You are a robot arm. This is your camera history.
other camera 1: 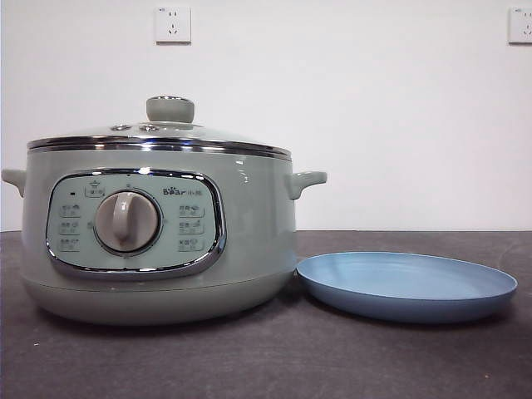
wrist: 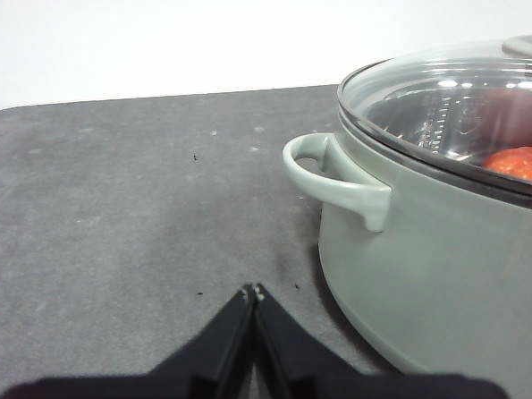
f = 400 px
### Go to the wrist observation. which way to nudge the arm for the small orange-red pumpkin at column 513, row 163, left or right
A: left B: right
B

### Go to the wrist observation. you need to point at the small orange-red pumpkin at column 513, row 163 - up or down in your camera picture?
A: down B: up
B

